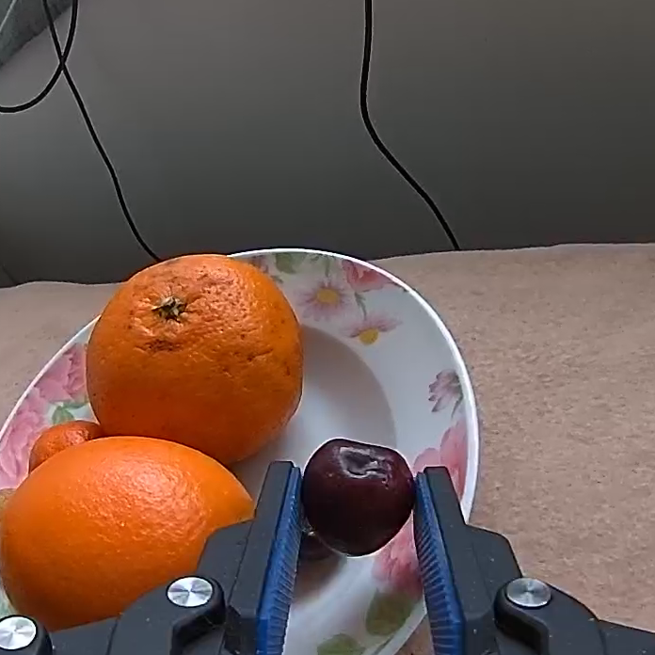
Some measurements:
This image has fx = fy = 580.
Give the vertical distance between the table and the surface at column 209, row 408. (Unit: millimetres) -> Roughly 41 millimetres
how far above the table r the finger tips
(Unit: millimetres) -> Roughly 39 millimetres
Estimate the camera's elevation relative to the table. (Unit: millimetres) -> Roughly 154 millimetres
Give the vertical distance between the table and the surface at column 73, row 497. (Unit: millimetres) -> Roughly 64 millimetres
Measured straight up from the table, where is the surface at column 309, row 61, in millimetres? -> Roughly 45 millimetres
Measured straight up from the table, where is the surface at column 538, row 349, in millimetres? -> Roughly 0 millimetres
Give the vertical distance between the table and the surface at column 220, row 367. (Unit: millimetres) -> Roughly 48 millimetres
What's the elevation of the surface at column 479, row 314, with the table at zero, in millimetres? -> Roughly 0 millimetres
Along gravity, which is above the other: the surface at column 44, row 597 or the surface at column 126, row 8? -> The surface at column 126, row 8
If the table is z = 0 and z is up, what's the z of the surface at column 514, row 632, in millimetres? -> Roughly 71 millimetres
